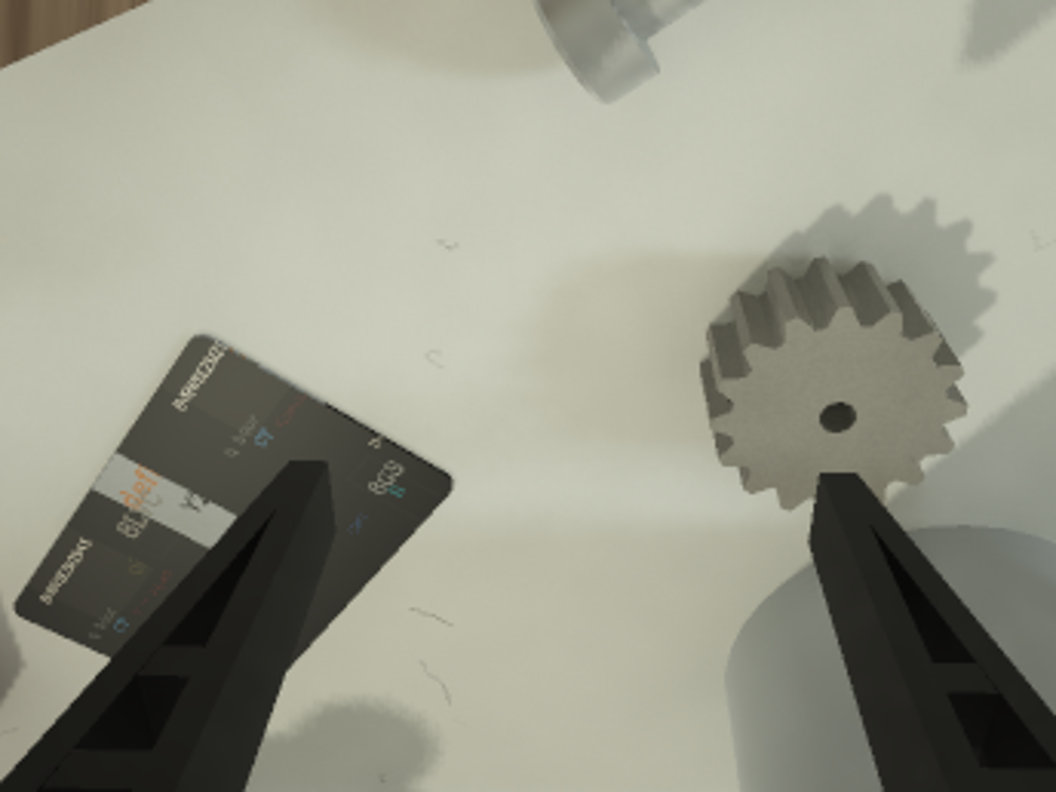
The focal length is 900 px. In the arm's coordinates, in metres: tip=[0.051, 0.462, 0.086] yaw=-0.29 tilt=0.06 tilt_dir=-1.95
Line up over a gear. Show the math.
Gear: pixel (824, 366)
Where the gripper would land: (580, 266)
Gap right in the picture ≈ 0.037 m
Gap up in the picture ≈ -0.008 m
Picture right, in the arm's axes = (cos(yaw), sin(yaw)) = (cos(-0.29), sin(-0.29)) = (0.958, -0.286)
Picture up, in the arm's axes = (-sin(yaw), cos(yaw)) = (0.286, 0.958)
Move = gap right × picture right + gap up × picture up = 0.037 × (0.958, -0.286) + (-0.008) × (0.286, 0.958) = (0.033, -0.018) m
New position = tip + move = (0.051, 0.462) + (0.033, -0.018) = (0.084, 0.444) m
Length of the move = √(0.033² + (-0.018)²) = 0.038 m
Lined up before the move (within 0.02 m)? 0.038 ≥ 0.02, so no
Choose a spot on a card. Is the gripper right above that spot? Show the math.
Card: pixel (204, 483)
Where the gripper would land: (580, 266)
Gap right in the picture ≈ -0.070 m
Gap up in the picture ≈ -0.047 m
Picture right, in the arm's axes = (cos(yaw), sin(yaw)) = (cos(-0.29), sin(-0.29)) = (0.958, -0.286)
Picture up, in the arm's axes = (-sin(yaw), cos(yaw)) = (0.286, 0.958)
Move = gap right × picture right + gap up × picture up = -0.070 × (0.958, -0.286) + (-0.047) × (0.286, 0.958) = (-0.081, -0.025) m
New position = tip + move = (0.051, 0.462) + (-0.081, -0.025) = (-0.030, 0.437) m
Length of the move = √((-0.081)² + (-0.025)²) = 0.085 m
Lined up (within 0.02 m)? 0.085 ≥ 0.02, so no
